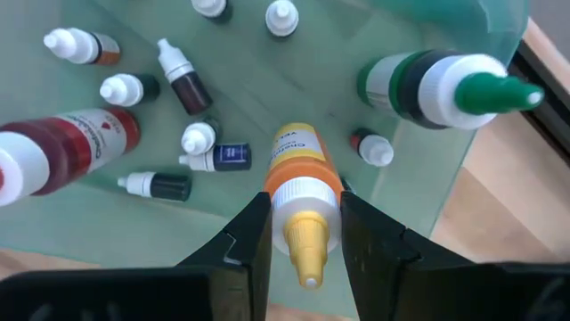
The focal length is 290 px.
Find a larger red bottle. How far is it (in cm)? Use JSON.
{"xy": [66, 146], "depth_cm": 13.2}
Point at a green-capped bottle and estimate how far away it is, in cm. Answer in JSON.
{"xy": [427, 85], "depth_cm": 11.4}
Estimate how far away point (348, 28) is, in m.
0.190
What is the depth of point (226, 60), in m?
0.193
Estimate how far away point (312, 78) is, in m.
0.198
